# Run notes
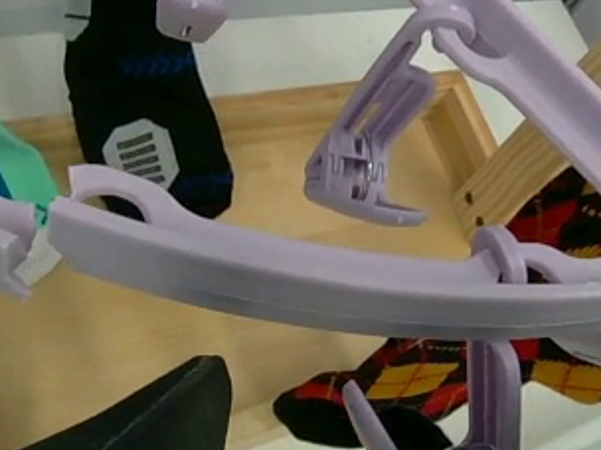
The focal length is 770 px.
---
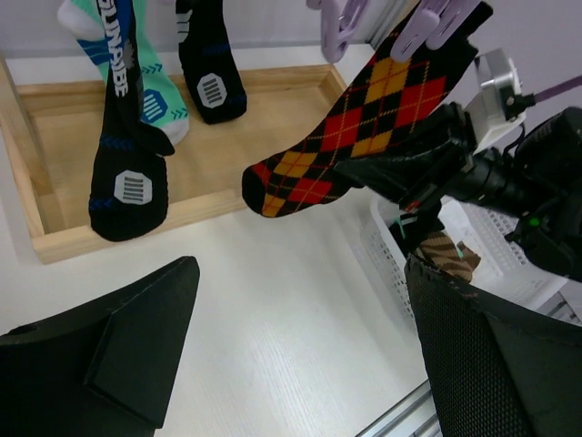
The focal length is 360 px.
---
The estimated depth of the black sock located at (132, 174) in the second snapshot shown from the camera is 456 millimetres.
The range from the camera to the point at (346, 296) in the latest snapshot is 560 millimetres.
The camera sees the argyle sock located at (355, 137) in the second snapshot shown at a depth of 364 millimetres.
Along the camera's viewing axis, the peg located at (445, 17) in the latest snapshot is 255 millimetres out.
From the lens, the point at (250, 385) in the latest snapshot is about 452 millimetres away.
